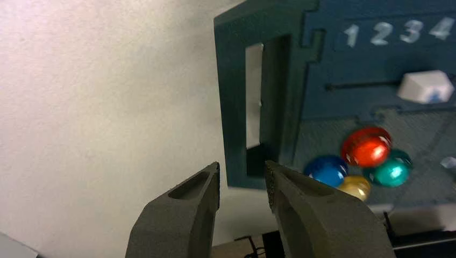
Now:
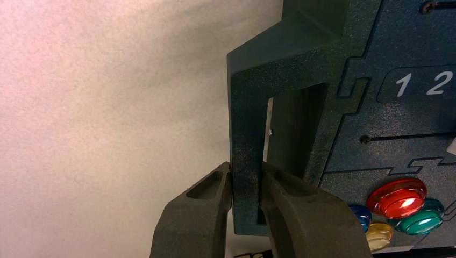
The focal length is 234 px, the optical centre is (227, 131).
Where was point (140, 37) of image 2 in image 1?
[145, 22]
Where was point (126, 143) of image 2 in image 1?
[134, 120]
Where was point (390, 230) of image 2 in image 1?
[366, 183]
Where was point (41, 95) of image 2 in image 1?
[62, 76]
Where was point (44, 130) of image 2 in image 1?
[65, 109]
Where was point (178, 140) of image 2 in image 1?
[180, 116]
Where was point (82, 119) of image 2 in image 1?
[97, 97]
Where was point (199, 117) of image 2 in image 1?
[198, 94]
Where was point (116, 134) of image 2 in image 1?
[126, 111]
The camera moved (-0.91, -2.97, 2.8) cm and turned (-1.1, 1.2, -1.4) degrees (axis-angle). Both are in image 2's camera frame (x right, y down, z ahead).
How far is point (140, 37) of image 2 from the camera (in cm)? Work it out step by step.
Match in image 1: (145, 22)
Lens distortion: small
With the camera's turn undone = (145, 22) rotated by (1.1, -1.2, 1.4) degrees = (141, 14)
Parallax in y = 14 - 37 = -23 px
Pixels from centre = 14 - 131 = -117 px
Depth = (focal length · move down - pixels from centre · move ahead) / parallax = (234 · (-2.97) - (-117) · 2.8) / (-23) = (-694.98 - (-327.6)) / (-23) = -367.38 / (-23) = 16.0 cm
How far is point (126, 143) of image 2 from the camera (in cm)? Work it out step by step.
Match in image 1: (134, 120)
Lens distortion: small
With the camera's turn undone = (134, 120) rotated by (1.1, -1.2, 1.4) degrees = (129, 113)
Parallax in y = 113 - 143 = -30 px
Pixels from centre = 113 - 131 = -18 px
Depth = (focal length · move down - pixels from centre · move ahead) / parallax = (234 · (-2.97) - (-18) · 2.8) / (-30) = (-694.98 - (-50.4)) / (-30) = -644.58 / (-30) = 21.5 cm
